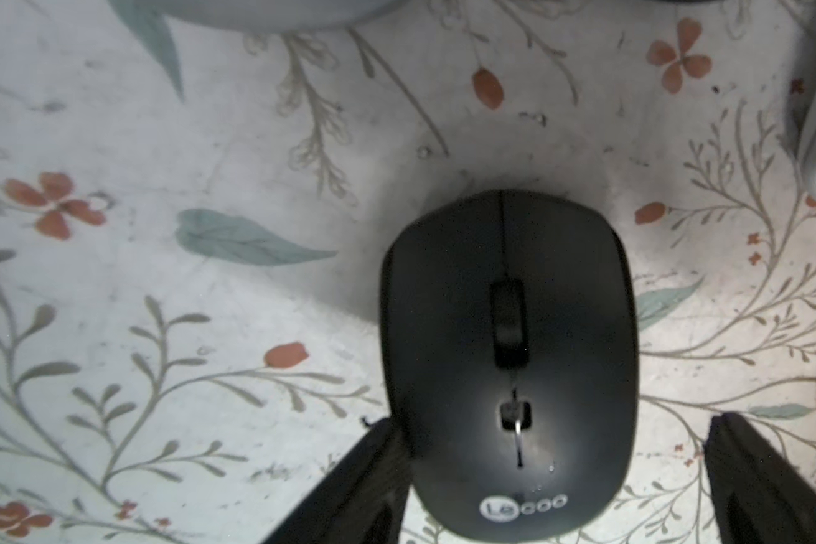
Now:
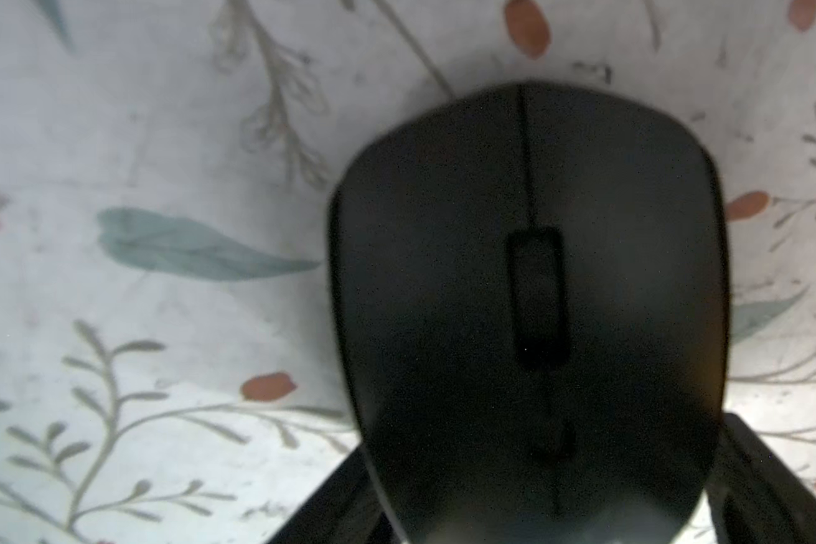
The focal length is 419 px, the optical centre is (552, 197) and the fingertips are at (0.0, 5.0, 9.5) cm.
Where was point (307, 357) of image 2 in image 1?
[319, 330]
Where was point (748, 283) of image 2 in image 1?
[658, 273]
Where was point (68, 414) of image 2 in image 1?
[124, 377]
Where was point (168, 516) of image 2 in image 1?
[187, 476]
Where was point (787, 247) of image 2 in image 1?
[683, 244]
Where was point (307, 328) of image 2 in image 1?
[321, 305]
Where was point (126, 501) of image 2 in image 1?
[155, 460]
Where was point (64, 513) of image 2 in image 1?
[101, 471]
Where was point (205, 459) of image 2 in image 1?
[227, 420]
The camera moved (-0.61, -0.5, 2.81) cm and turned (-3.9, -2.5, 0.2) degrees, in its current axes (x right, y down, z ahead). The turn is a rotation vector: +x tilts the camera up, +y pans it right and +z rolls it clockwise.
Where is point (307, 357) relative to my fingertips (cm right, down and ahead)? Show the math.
Same point in image 1: (319, 330)
Lens distortion: small
Corrected for the turn = (319, 330) rotated by (3.9, 2.5, -0.2) degrees = (347, 297)
Disparity in y = 297 - 357 = -60 px
Pixels from centre = 297 - 197 = 100 px
Depth = (focal length * move down - pixels from centre * move ahead) / disparity = (419 * (-0.5) - 100 * 2.81) / (-60) = (-209.5 - 281) / (-60) = -490.5 / (-60) = 8.2 cm
Right of the camera: about -4.8 cm
Down from the camera: about 2.9 cm
From the fingertips = (right, down, depth) - fingertips = (-4.8, 2.9, 8.2) - (0.0, 5.0, 9.5) = (-4.8, -2.1, -1.3) cm
Between the fingers? no
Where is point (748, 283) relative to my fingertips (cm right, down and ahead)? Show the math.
Same point in image 1: (658, 273)
Lens distortion: small
Corrected for the turn = (658, 273) rotated by (3.9, 2.5, -0.2) degrees = (677, 244)
Disparity in x = 677 - 748 = -71 px
Pixels from centre = 677 - 552 = 125 px
Depth = (focal length * move right - pixels from centre * move ahead) / disparity = (419 * (-0.61) - 125 * 2.81) / (-71) = (-255.59 - 351.25) / (-71) = -606.84 / (-71) = 8.5 cm
Right of the camera: about 4.0 cm
Down from the camera: about 1.6 cm
From the fingertips = (right, down, depth) - fingertips = (4.0, 1.6, 8.5) - (0.0, 5.0, 9.5) = (4.0, -3.4, -1.0) cm
Between the fingers? no
